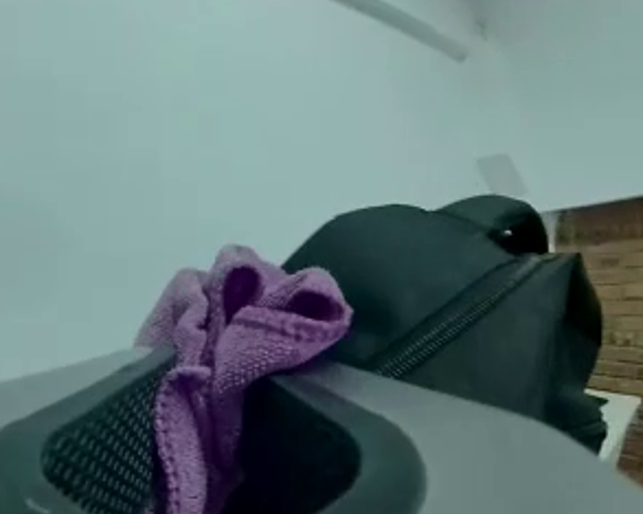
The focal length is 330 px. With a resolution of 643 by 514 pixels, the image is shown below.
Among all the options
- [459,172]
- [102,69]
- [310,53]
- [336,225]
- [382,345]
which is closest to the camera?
[382,345]

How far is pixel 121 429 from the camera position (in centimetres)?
7.2

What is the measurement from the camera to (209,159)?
716 millimetres

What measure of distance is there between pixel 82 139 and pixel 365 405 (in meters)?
0.74

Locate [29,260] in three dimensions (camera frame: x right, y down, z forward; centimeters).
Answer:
(-56.7, 3.5, 49.1)

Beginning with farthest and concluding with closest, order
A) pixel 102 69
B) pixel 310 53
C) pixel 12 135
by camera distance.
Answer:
pixel 310 53, pixel 102 69, pixel 12 135

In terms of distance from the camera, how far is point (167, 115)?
65.1 cm

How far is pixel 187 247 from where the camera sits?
2.275 feet

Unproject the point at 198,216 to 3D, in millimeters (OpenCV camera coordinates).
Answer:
(-272, -87, 705)

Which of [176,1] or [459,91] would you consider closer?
[176,1]

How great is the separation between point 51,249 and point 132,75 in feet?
1.47

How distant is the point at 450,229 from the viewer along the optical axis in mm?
172

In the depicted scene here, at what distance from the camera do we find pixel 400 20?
1155 mm

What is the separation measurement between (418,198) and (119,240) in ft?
3.06

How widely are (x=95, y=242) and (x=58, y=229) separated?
0.09 meters

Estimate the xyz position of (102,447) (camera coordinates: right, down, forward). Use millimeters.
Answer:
(-47, 48, 64)

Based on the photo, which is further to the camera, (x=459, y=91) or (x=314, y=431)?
(x=459, y=91)

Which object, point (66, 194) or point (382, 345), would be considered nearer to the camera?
point (382, 345)

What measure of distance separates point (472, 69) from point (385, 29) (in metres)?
0.56

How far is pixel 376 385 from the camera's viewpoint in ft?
0.29

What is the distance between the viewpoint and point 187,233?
27.25 inches

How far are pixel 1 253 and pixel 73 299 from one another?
182 mm

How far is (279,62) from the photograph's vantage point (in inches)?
32.89
